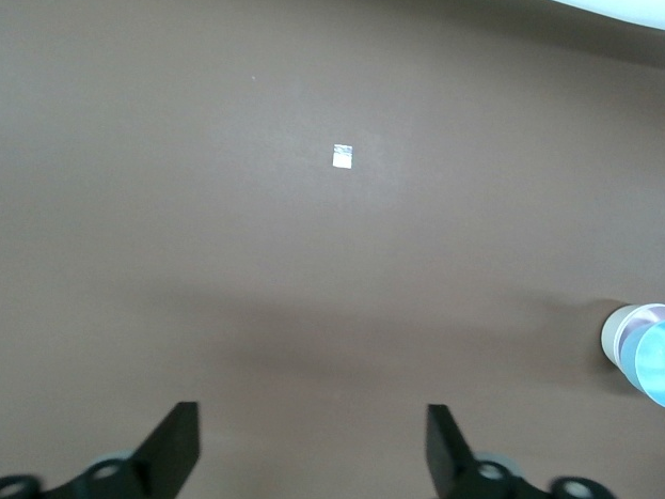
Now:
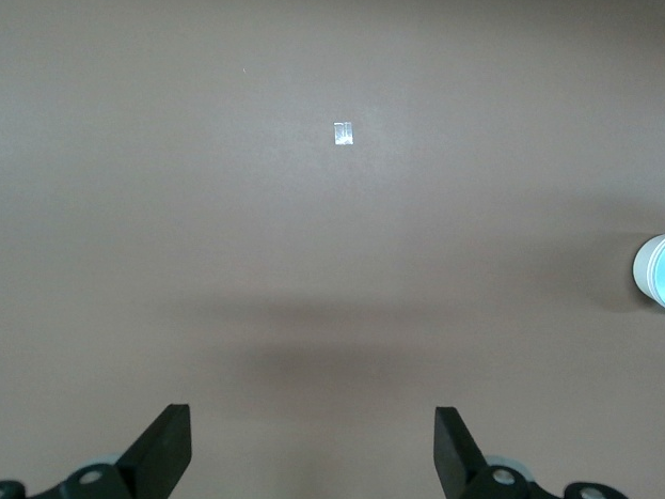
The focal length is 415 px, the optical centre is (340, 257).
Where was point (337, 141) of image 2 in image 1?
[335, 163]
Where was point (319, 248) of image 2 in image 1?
[300, 265]
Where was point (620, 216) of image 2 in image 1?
[596, 280]
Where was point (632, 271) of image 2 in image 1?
[600, 336]
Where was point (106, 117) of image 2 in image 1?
[104, 98]
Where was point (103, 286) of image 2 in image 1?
[71, 270]
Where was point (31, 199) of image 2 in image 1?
[10, 168]
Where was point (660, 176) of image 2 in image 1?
[638, 248]
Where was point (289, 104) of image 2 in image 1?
[294, 118]
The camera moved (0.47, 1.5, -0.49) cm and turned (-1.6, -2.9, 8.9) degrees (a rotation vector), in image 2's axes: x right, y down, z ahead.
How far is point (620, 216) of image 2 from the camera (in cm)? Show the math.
In image 1: (596, 280)
Lens distortion: small
With the camera's turn undone = (596, 280) rotated by (1.6, 2.9, -8.9) degrees = (626, 226)
Parallax in y = 226 − 216 = 10 px
Pixels from centre = 226 − 257 = -31 px
Depth = (focal length × move down − pixels from centre × move ahead) / parallax = (415 × 1.5 − (-31) × (-0.49)) / 10 = (622.5 − 15.19) / 10 = 607.31 / 10 = 60.7 cm
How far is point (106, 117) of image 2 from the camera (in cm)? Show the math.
In image 1: (104, 98)
Lens distortion: small
With the camera's turn undone = (104, 98) rotated by (1.6, 2.9, -8.9) degrees = (107, 126)
Parallax in y = 126 − 117 = 9 px, too small to triangulate
Estimated depth ≈ 57.0 cm
